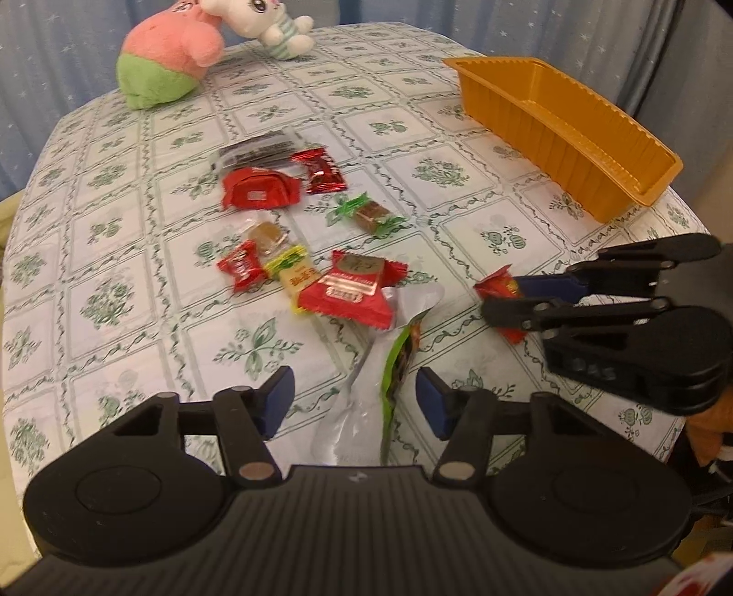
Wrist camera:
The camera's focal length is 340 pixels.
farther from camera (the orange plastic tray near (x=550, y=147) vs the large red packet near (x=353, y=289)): the orange plastic tray
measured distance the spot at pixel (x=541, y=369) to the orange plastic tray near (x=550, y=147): 21 cm
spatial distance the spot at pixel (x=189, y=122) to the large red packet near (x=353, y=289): 32 cm
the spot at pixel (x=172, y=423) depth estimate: 7 cm
